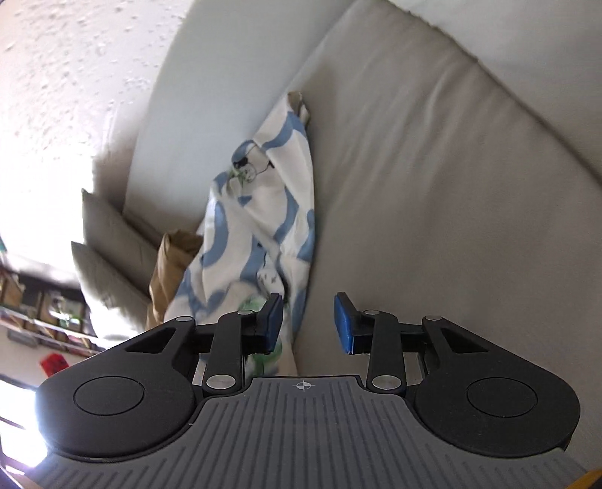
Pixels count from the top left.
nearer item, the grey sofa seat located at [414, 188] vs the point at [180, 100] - the grey sofa seat located at [414, 188]
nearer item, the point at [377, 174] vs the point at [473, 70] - the point at [473, 70]
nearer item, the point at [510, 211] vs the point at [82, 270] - the point at [510, 211]
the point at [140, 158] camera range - 63.8 centimetres
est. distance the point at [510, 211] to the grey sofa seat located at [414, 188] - 6.6 centimetres
